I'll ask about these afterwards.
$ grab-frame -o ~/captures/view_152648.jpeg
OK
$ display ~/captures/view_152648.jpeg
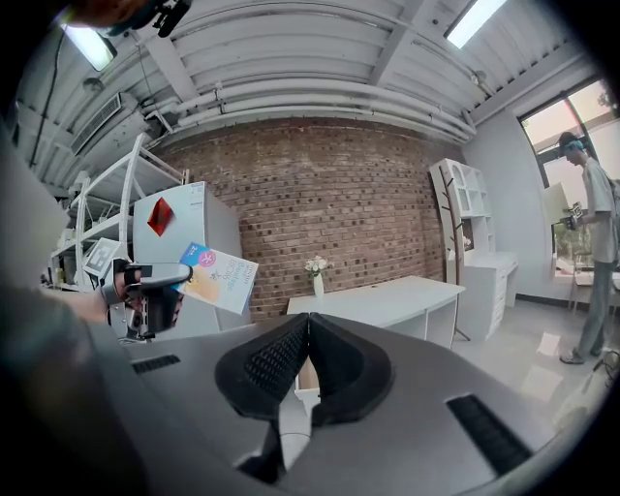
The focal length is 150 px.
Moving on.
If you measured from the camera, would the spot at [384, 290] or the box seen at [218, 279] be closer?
The box seen at [218, 279]
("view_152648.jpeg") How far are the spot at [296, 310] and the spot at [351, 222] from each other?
83.1 centimetres
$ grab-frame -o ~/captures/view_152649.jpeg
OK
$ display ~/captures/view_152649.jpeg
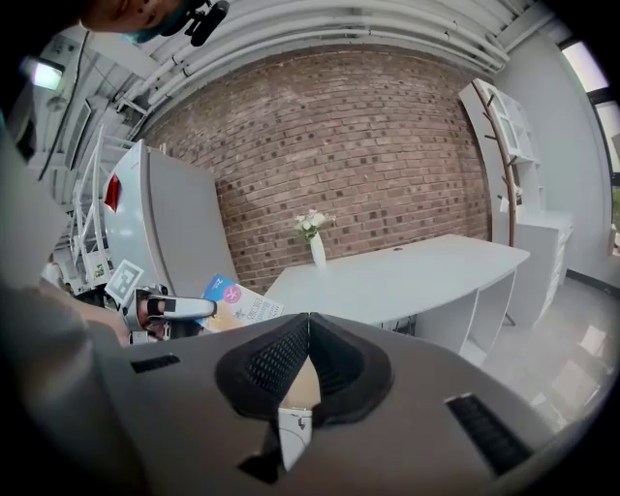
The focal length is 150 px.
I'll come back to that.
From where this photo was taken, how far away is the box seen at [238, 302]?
20.6 centimetres
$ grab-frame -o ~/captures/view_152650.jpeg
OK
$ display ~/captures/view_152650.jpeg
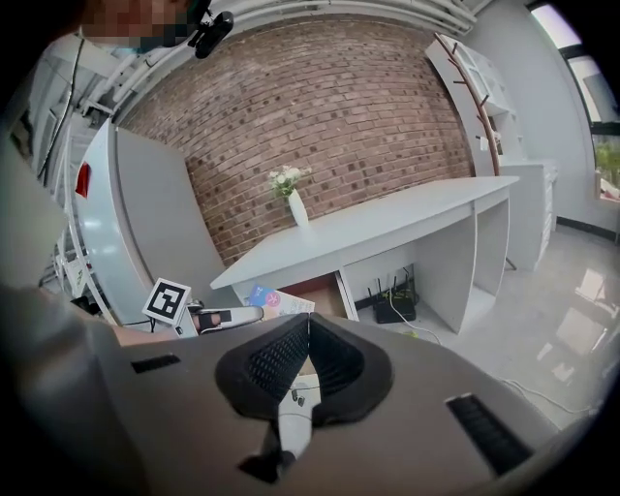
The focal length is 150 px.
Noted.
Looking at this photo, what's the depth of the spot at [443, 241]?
56.5 centimetres
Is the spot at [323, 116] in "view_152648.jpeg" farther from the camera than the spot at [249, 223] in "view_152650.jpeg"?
Yep
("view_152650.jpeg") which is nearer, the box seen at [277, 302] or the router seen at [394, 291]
The box
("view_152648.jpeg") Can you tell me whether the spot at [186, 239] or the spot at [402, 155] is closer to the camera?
The spot at [186, 239]
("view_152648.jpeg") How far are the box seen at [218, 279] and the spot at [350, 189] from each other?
129.3 centimetres
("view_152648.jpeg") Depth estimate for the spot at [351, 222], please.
124.7 centimetres
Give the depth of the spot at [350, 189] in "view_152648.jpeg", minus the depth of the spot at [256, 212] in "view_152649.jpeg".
35.4 centimetres
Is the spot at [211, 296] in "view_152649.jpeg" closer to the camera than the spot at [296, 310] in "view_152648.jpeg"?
Yep
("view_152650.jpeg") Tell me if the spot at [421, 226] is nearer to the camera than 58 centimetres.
Yep
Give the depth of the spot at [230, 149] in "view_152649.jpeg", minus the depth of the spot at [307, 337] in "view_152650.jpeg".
73.8 centimetres
